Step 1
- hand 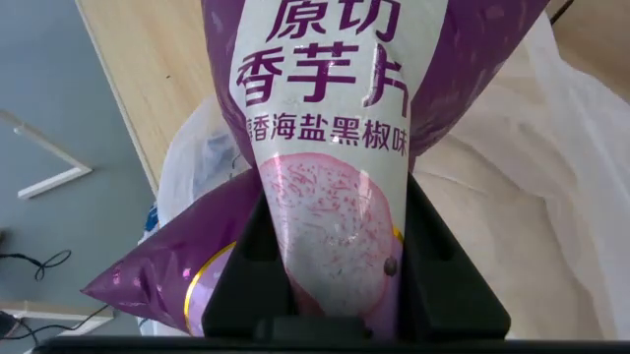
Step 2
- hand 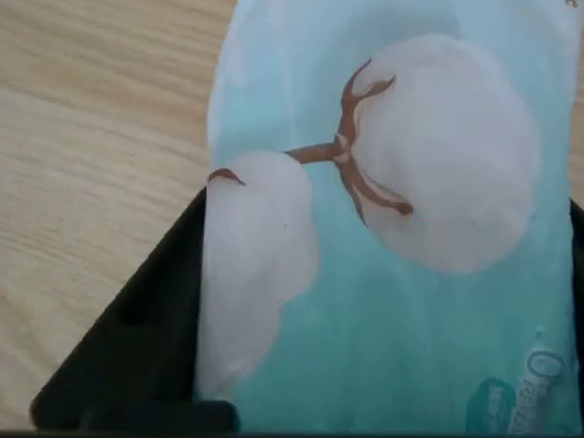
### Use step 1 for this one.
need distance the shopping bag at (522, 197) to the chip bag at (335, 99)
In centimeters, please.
21.9 cm

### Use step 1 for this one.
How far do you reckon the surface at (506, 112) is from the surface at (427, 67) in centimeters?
17.9 cm

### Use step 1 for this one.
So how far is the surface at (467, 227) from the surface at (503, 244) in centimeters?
2.6 cm

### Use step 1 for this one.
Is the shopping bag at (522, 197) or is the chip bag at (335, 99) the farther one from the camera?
the shopping bag

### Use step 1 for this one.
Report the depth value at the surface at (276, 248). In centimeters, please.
8.4 cm

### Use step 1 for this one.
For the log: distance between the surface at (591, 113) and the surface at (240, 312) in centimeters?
22.4 cm

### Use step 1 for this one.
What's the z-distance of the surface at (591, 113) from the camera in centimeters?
18.8 cm

